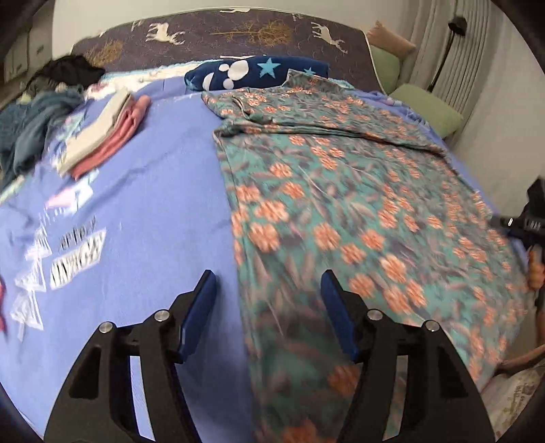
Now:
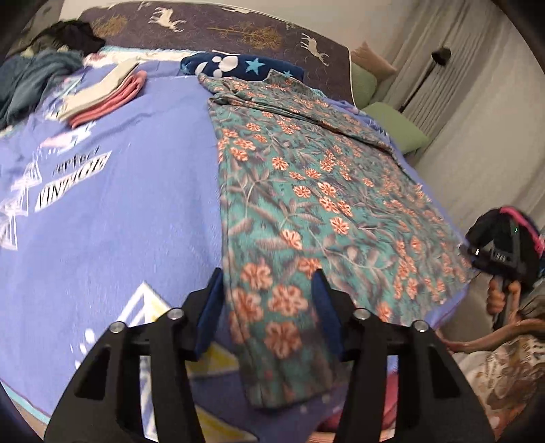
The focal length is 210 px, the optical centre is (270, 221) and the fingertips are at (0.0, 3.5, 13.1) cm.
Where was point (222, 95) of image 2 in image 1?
[231, 124]
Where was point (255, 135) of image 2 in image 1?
[285, 185]
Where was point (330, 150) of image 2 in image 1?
[387, 184]
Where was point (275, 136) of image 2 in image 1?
[313, 179]
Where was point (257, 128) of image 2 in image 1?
[286, 170]
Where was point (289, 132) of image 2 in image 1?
[331, 165]
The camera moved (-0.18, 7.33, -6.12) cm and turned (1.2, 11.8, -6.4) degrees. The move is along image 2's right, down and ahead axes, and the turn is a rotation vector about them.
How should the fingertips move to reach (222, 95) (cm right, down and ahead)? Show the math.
Match in image 1: (231, 124)
Lens distortion: too large to triangulate
Depth ≈ 26.2 cm
Right of the camera ≈ -7.0 cm
Down from the camera ≈ -18.4 cm
From the fingertips = (right, down, depth) - fingertips = (-7.0, -18.4, 26.2) - (0.0, 3.5, 13.1) = (-7.0, -21.9, 13.1) cm
Would closing now pinch that exact spot? no
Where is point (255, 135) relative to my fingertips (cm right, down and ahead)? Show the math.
Match in image 1: (285, 185)
Lens distortion: too large to triangulate
Depth ≈ 22.0 cm
Right of the camera ≈ -1.7 cm
Down from the camera ≈ -9.6 cm
From the fingertips = (right, down, depth) - fingertips = (-1.7, -9.6, 22.0) - (0.0, 3.5, 13.1) = (-1.7, -13.1, 8.9) cm
Would closing now pinch that exact spot? no
